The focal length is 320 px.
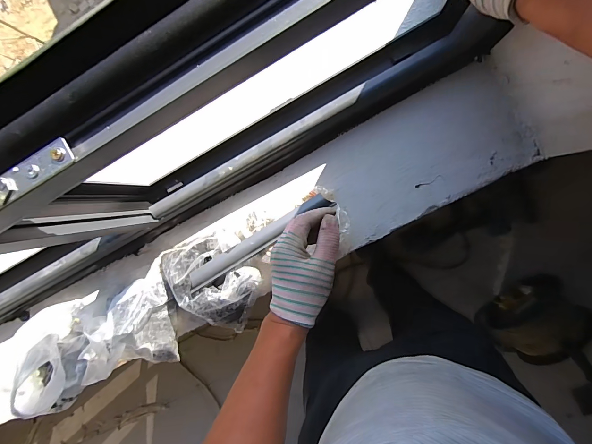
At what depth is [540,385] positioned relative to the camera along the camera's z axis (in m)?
1.392

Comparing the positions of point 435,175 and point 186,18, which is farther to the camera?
point 435,175

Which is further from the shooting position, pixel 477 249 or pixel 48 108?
pixel 477 249

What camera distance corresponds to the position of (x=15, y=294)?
0.651 m

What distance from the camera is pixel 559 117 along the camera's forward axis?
463 mm

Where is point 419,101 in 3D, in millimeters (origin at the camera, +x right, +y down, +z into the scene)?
(216, -211, 565)

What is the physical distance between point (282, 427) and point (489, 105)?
0.581 metres

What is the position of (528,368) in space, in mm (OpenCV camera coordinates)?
(1034, 653, 1436)

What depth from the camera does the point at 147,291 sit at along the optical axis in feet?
2.056

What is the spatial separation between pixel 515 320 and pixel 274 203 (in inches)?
40.71

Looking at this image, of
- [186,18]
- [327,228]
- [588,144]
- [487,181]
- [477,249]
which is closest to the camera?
[186,18]

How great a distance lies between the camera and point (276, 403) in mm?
362

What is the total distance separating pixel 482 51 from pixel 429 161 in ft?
0.633

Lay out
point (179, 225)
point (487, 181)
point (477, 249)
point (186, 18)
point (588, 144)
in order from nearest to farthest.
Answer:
point (186, 18) → point (588, 144) → point (487, 181) → point (179, 225) → point (477, 249)

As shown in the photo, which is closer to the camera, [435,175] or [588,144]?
[588,144]

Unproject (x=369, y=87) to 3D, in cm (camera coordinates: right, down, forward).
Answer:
(11.8, -21.6, 51.7)

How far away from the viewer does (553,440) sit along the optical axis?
36.8 centimetres

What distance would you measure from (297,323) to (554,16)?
0.362 m

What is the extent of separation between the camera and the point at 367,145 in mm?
581

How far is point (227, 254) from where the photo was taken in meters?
0.567

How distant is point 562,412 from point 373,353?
50.64 inches

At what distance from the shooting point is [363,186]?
0.594 m

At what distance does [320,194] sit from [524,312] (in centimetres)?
99.1
